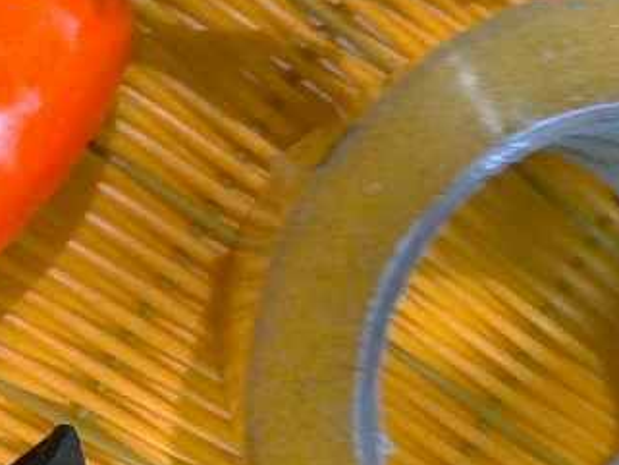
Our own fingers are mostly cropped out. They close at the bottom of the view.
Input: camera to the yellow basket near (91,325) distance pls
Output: ~0.140 m.
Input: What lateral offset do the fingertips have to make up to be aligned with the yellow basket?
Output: Left 0.050 m.
